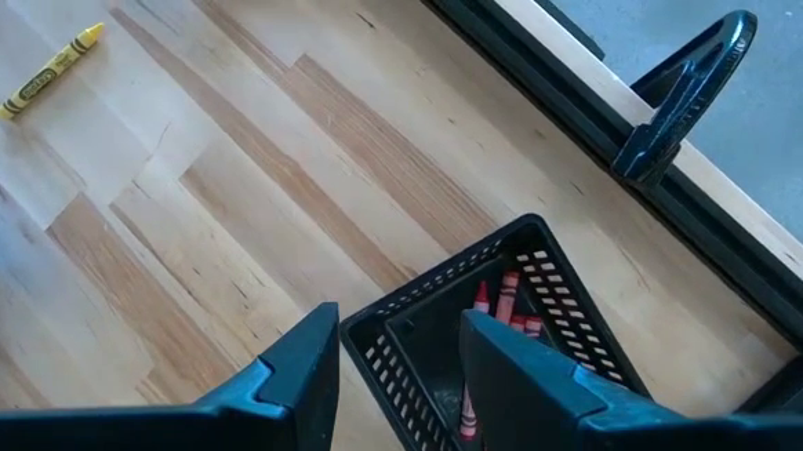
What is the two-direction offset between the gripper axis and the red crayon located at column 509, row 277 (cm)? 7.0 centimeters to the right, 5.1 centimeters down
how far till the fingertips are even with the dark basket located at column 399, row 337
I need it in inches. 5.4 inches
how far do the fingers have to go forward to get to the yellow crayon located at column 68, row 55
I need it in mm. 221 millimeters
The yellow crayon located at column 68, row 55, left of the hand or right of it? left
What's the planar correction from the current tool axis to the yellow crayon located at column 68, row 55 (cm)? 20.8 centimeters to the left, 7.2 centimeters up
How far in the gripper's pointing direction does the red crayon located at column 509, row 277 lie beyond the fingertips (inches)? 5.5 inches
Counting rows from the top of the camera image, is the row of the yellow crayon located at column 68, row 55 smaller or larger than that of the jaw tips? smaller
